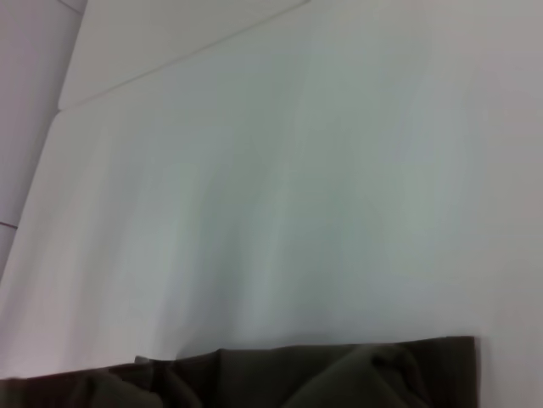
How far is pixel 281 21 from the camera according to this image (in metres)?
0.48

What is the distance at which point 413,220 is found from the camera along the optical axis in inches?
12.23

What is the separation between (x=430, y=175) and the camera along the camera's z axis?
313 mm

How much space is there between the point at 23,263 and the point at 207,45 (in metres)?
0.44

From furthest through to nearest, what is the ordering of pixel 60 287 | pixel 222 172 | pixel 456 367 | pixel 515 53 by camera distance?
pixel 60 287, pixel 222 172, pixel 515 53, pixel 456 367

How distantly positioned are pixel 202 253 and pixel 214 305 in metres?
0.06

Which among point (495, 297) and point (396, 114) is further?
point (396, 114)

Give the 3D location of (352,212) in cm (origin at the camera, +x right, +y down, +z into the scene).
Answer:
(5.1, 0.5, 34.6)

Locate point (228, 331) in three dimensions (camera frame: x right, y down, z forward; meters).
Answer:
(-0.036, 0.094, 0.387)

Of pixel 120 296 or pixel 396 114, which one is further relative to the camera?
pixel 120 296

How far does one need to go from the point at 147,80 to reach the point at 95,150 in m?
0.12

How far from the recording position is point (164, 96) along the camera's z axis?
60.6 centimetres

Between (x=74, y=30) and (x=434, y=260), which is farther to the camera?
(x=74, y=30)

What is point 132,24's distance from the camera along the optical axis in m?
0.74

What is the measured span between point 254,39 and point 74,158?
0.37m

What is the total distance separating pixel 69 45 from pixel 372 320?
0.83 m

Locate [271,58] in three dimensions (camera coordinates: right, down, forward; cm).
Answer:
(-0.4, -13.6, 47.6)

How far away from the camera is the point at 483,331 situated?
0.854 feet

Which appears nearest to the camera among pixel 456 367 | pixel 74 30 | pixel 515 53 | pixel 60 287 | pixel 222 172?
pixel 456 367

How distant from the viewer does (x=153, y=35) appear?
0.68 m

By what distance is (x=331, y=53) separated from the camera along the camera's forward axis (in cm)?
42.0

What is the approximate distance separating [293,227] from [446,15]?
7.04 inches

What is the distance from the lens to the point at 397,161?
334 millimetres
